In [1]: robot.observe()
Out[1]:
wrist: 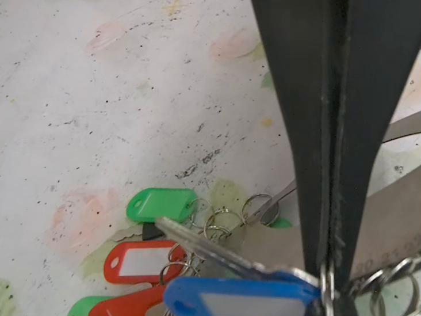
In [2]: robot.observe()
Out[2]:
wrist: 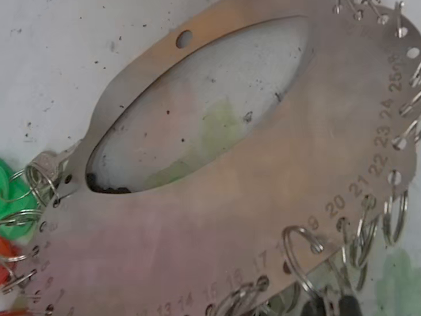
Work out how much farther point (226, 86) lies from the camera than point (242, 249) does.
About 48 mm.
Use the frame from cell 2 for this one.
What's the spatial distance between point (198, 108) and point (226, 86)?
About 15 mm.
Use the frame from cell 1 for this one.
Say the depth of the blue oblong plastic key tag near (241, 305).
About 105 mm.
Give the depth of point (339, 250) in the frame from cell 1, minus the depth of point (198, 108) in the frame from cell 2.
-87 mm.
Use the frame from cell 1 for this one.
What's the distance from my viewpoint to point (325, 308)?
About 90 mm.
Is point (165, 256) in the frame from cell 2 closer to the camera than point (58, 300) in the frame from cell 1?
Yes.
